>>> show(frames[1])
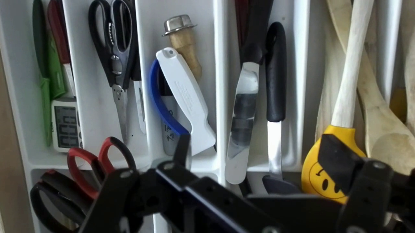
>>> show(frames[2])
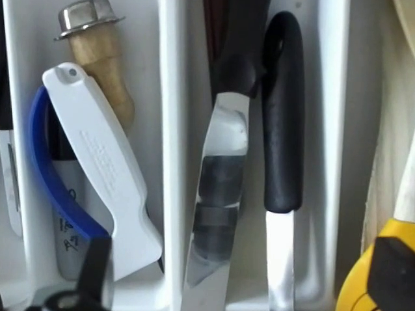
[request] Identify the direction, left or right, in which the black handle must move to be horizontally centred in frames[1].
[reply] left
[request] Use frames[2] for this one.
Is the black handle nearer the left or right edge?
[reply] right
